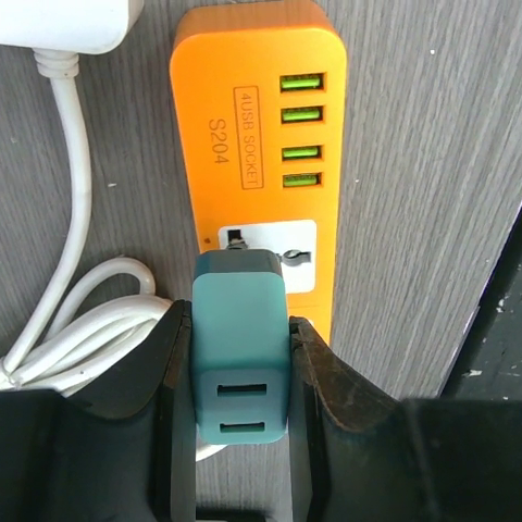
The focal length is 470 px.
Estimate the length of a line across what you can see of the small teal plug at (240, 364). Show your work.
Real span: about 5.5 cm
Endpoints: (240, 250), (240, 443)
Span in pixels = 443 - 250 = 193 px
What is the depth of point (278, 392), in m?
0.122
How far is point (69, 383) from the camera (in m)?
0.208
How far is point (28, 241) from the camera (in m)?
0.193
